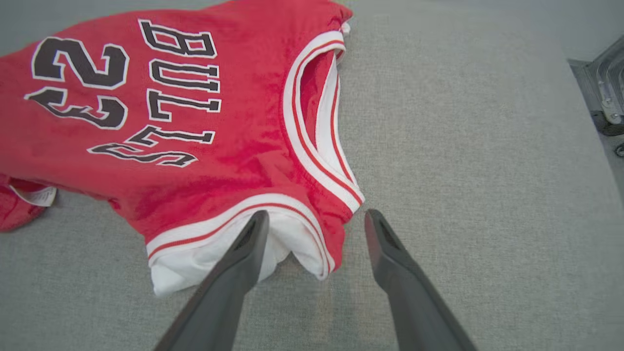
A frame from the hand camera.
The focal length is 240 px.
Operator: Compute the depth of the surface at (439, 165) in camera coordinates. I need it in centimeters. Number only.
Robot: 20.9
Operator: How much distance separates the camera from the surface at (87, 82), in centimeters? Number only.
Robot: 19.5
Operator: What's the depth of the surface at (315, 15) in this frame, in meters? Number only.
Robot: 0.223
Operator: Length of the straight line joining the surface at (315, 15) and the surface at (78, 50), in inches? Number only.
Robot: 8.3
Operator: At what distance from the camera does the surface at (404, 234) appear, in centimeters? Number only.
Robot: 19.0
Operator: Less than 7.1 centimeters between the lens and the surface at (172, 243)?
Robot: nope
